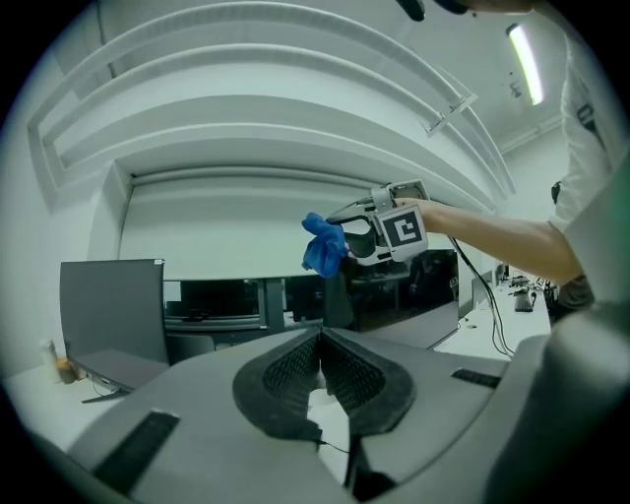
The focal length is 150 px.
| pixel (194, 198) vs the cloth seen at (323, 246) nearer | The cloth seen at (323, 246) |
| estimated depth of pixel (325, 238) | 0.258 meters |
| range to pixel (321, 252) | 0.256 meters |
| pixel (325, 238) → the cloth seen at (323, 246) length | 0.014 meters |
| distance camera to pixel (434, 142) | 0.916 meters |
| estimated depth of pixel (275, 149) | 0.652 meters |
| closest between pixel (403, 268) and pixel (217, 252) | Pixel (403, 268) |
